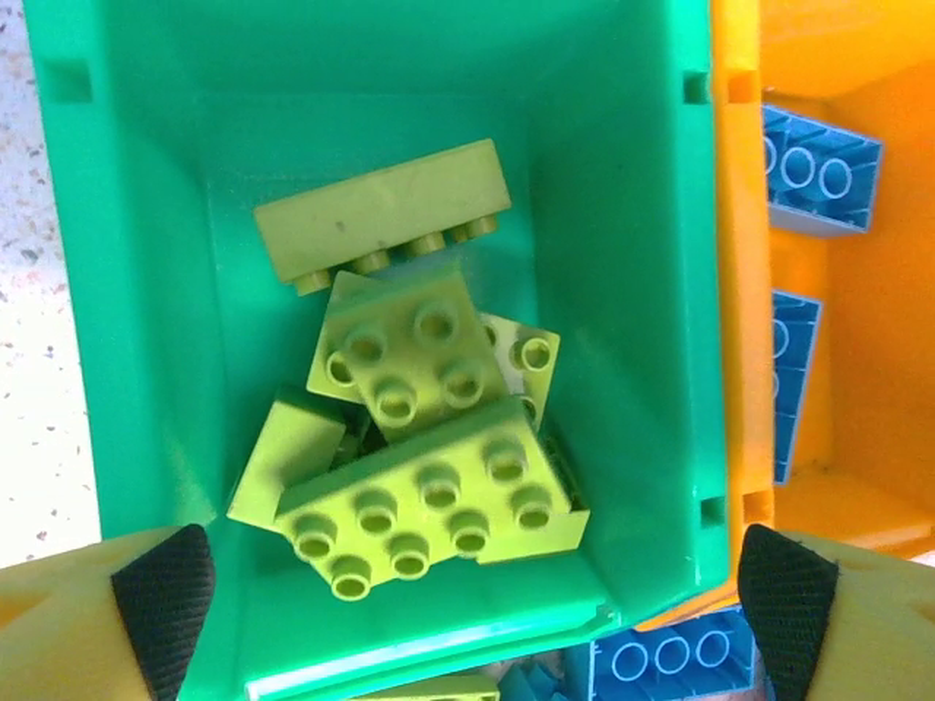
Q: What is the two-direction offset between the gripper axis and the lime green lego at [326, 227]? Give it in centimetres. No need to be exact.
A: left 4, up 4
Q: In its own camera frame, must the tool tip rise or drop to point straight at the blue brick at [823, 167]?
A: up
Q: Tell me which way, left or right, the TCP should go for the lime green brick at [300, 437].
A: left
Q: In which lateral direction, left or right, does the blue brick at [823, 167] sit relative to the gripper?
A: right
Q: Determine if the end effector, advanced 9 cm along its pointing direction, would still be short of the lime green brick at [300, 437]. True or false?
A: False.
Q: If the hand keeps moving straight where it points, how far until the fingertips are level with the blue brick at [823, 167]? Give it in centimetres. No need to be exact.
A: 13
